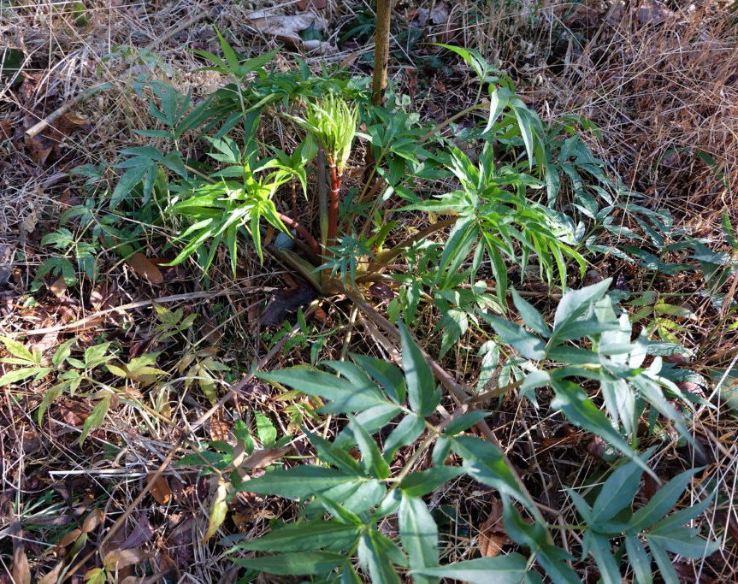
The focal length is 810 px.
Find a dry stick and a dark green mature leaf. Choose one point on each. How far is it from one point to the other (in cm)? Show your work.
Dry stick: pixel (449, 387), depth ≈ 94.2 cm
Dark green mature leaf: pixel (328, 389), depth ≈ 72.9 cm
Offset in the image plane ≈ 13.1 cm
Depth offset = 94.2 − 72.9 = 21.3 cm
Straight-line distance = √(offset in the image plane² + depth offset²) = √(13.1² + 21.3²) = 25.0 cm
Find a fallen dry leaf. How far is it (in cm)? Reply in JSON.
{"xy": [122, 558], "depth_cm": 91.0}
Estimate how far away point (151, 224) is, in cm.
114.9
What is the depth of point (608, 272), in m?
1.189
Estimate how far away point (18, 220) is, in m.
1.178
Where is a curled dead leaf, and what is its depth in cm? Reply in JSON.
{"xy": [492, 533], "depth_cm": 98.7}
